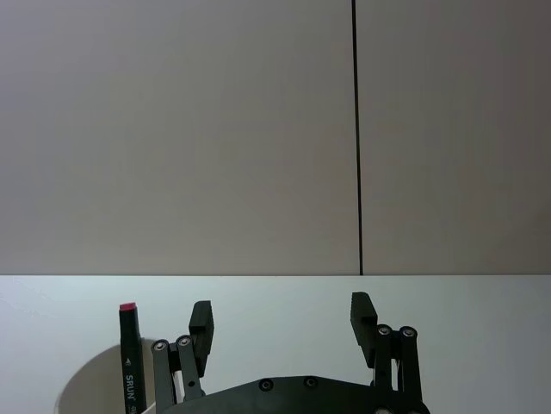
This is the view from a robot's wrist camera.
Order the red cap seen at <127, 306> and the spot at pixel <484, 266> by distance to the camera: which is closest?
red cap seen at <127, 306>
Can you estimate how far the spot at pixel <95, 278> is from the spot at pixel <126, 306>, in centimeters? Roughly is fine.
39
Does the spot at pixel <50, 65> or the spot at pixel <95, 278> sit farther from the camera?
spot at pixel <95, 278>
The spot at pixel <30, 149>: less than 30 cm from camera?
No.
For my depth test, please say which of the spot at pixel <417, 273> and the spot at pixel <399, 22> is the farther object.
spot at pixel <417, 273>
is the camera less than 40 cm away from the spot at pixel <126, 306>
Yes.
Determine the distance from the spot at pixel <399, 22> to the red cap seen at <127, 306>. Give it in centimeters. Roughly is fine.
41
Estimate how far the spot at pixel <417, 273> lies from the spot at pixel <30, 149> in the physical scene. Give it in centimeters. Roughly is fine.
64
